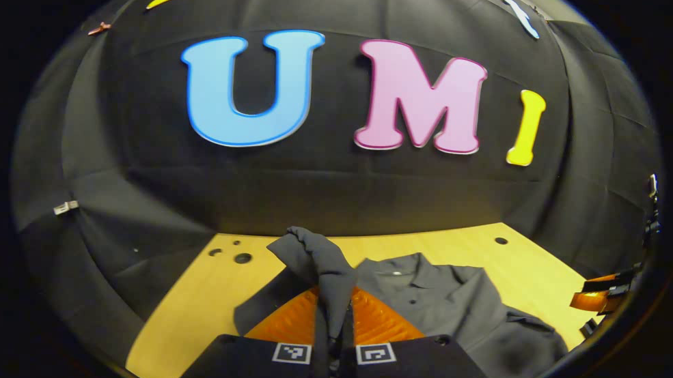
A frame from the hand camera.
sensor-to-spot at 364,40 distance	389mm.
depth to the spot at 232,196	563mm.
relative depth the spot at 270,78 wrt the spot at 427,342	352mm.
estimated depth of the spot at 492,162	543mm.
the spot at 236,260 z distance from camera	531mm.
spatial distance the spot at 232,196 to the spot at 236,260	205mm.
